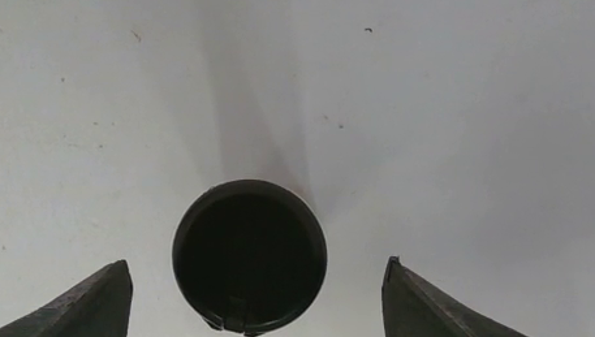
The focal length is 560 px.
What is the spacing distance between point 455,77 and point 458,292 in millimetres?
93

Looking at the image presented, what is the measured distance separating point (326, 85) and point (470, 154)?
69 millimetres

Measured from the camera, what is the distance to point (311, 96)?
0.822 feet

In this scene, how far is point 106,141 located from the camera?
25.1 centimetres

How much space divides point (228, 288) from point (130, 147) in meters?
0.128

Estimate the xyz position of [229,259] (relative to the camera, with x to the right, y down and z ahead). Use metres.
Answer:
(-0.018, 0.024, 0.144)

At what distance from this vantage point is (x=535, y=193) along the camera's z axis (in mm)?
248

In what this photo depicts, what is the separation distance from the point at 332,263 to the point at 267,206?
11.2 cm

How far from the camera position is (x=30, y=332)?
3.63 inches

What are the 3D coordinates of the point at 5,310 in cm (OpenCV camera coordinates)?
(-13.7, 6.6, 25.0)

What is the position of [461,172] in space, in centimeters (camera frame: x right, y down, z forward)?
(7.1, 0.2, 24.9)

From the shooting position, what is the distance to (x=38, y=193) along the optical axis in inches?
9.89

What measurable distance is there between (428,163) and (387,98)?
3.4 cm

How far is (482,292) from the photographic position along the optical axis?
0.248 metres

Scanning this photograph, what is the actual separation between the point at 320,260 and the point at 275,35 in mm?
135

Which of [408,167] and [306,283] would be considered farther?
[408,167]

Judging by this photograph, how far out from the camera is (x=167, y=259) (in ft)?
0.819

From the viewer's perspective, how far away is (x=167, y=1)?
25.3 cm

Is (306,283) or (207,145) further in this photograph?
(207,145)

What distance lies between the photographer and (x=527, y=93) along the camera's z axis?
24.9cm
